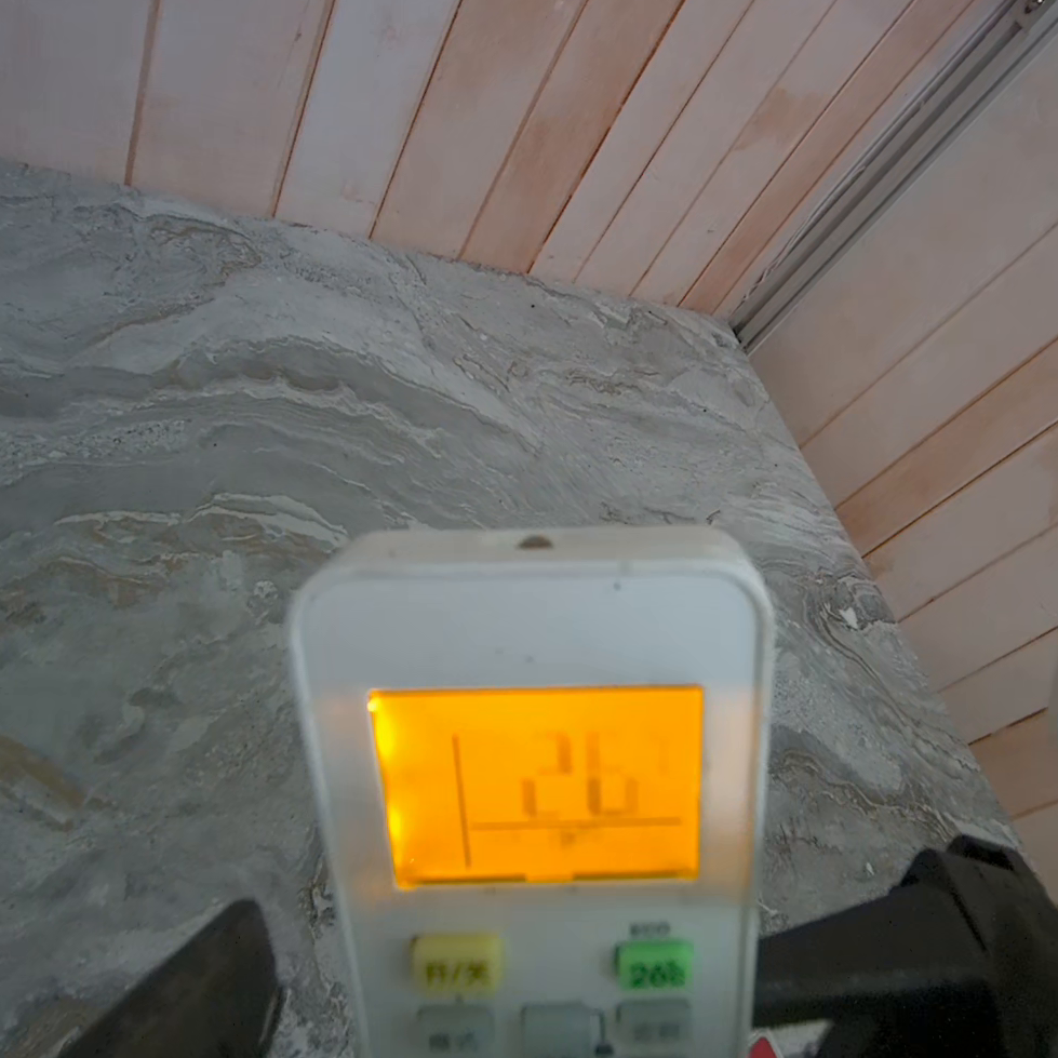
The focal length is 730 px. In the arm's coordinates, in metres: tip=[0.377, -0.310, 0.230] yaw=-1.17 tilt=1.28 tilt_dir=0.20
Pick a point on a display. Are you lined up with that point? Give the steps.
Display: at (534, 781)
Where the gripper would land, going straight down: (622, 940)
Offset right in the picture ≈ -0.023 m
Offset up in the picture ≈ 0.008 m
Picture right, in the arm's axes = (cos(yaw), sin(yaw)) = (cos(-1.17), sin(-1.17)) = (0.390, -0.921)
Picture up, in the arm's axes = (-sin(yaw), cos(yaw)) = (0.921, 0.390)
Move = offset right × picture right + offset up × picture up = -0.023 × (0.390, -0.921) + 0.008 × (0.921, 0.390) = (-0.002, 0.024) m
Goal = tip + move = (0.377, -0.310) + (-0.002, 0.024) = (0.375, -0.286) m
Length of the move = √((-0.002)² + 0.024²) = 0.024 m
Lined up (within 0.02 m)? 0.024 ≥ 0.02, so no
